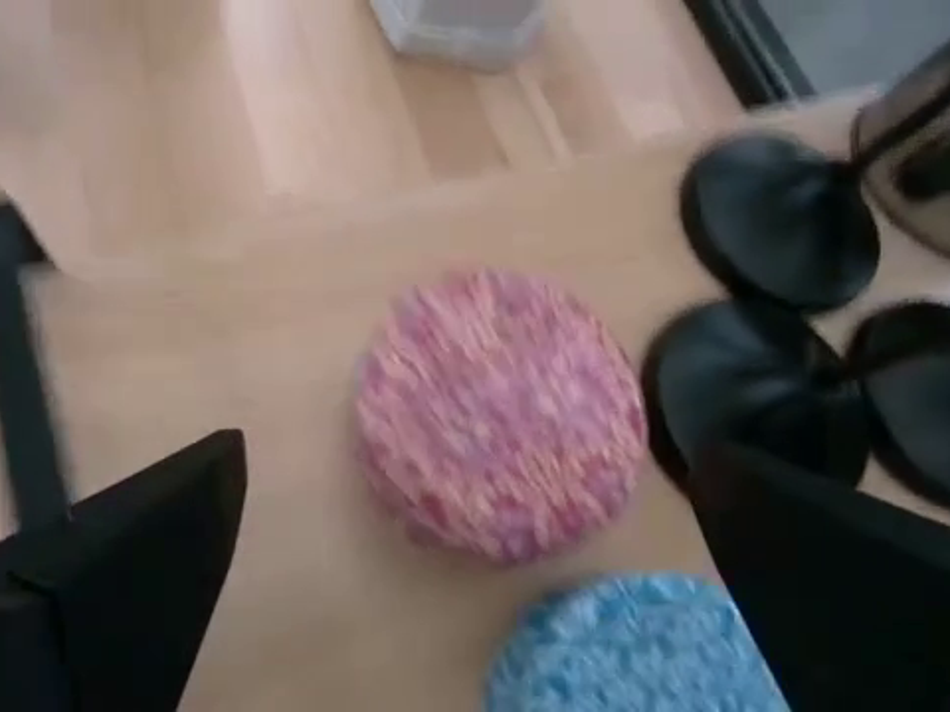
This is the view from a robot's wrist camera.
**left or right of the gripper, the blue disc at [636, 643]?**
right

**To aim at the blue disc at [636, 643], must I shift up or down in what my camera sees?**
down

